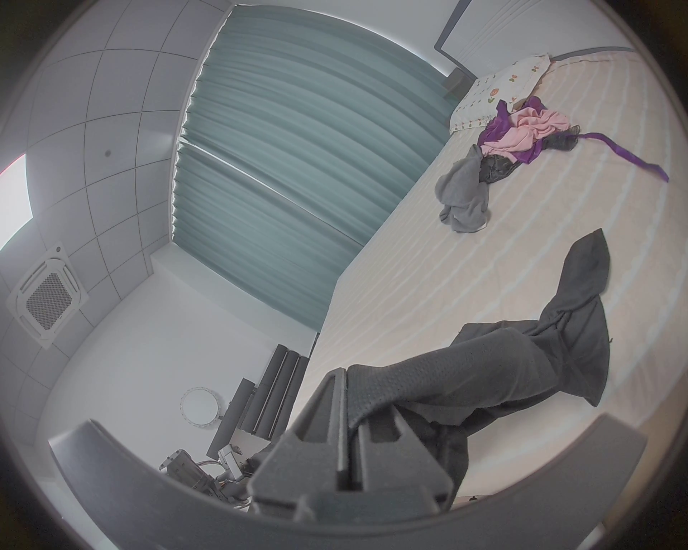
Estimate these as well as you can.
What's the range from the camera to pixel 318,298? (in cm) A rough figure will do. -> 246 centimetres
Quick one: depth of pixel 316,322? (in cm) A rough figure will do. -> 277 centimetres
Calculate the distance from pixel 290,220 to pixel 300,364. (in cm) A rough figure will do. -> 189 centimetres
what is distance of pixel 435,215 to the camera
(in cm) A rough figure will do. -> 66 centimetres
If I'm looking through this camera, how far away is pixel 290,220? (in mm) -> 1858 millimetres
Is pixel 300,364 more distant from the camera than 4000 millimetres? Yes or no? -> no
